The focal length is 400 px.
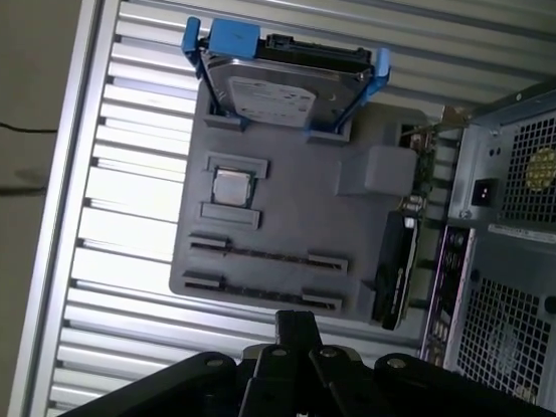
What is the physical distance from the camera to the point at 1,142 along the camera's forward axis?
3.660 ft

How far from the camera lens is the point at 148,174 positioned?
14.67 inches

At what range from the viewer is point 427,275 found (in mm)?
387

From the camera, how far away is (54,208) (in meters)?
0.368

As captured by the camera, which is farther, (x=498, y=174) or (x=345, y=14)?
(x=345, y=14)

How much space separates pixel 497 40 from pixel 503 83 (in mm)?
42

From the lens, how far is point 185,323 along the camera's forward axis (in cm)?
37.9

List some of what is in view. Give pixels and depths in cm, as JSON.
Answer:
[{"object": "ram", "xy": [268, 255], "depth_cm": 37.0}]

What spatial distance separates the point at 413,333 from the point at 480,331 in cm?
9.3

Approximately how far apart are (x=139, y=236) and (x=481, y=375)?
0.305 m

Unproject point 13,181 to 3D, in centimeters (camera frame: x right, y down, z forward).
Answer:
(-76.8, -7.9, 112.0)

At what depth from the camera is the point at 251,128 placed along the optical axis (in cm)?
36.7

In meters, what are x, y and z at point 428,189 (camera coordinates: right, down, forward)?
(0.112, -0.014, 0.298)

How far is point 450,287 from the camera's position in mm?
347

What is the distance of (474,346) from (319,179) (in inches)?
7.22

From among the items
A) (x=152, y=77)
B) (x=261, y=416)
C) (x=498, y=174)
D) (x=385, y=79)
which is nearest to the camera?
(x=261, y=416)

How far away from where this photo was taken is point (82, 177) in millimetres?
370

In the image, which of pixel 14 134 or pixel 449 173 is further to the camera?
pixel 14 134
